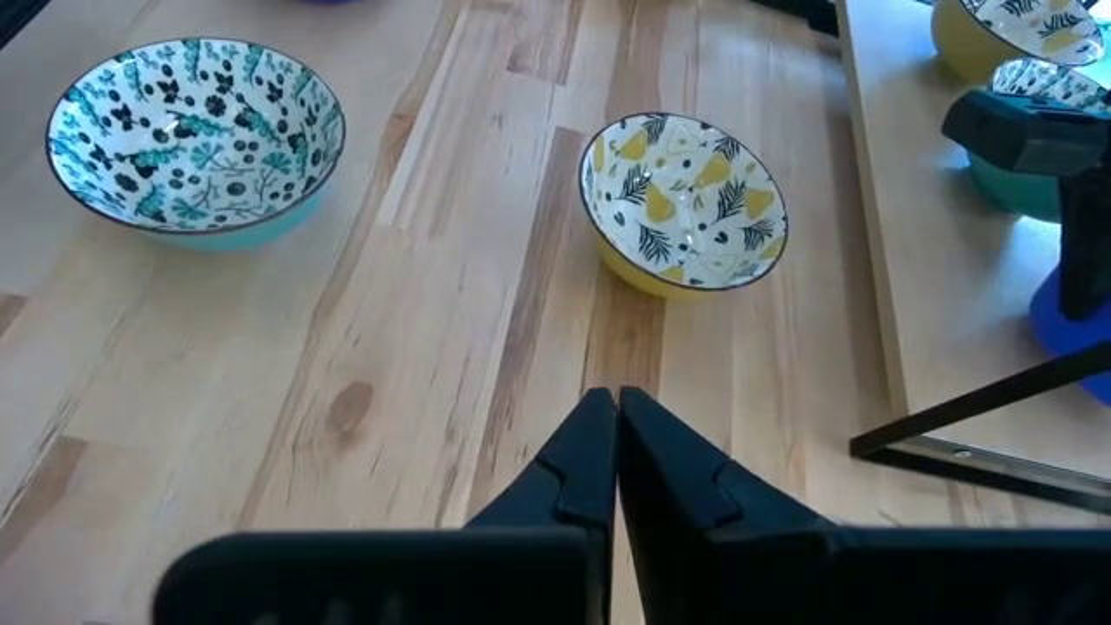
the yellow patterned bowl - width ... 10.4 centimeters.
